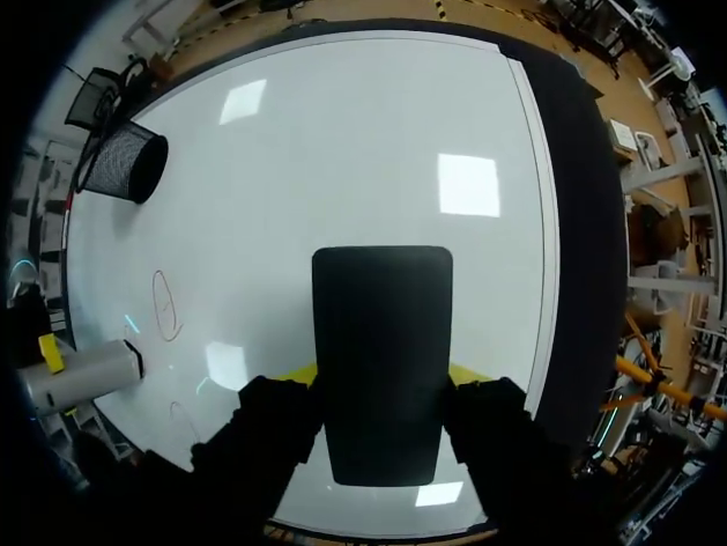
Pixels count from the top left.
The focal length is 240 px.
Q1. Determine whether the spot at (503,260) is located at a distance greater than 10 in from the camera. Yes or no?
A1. no

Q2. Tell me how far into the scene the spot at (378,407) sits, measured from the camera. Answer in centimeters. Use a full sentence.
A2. The spot at (378,407) is at a depth of 8.8 cm.

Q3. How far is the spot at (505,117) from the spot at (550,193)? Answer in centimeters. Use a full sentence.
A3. The spot at (505,117) and the spot at (550,193) sit about 7.3 cm from each other.

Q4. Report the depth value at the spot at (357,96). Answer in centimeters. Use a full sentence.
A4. The z-distance from the camera to the spot at (357,96) is 15.5 cm.

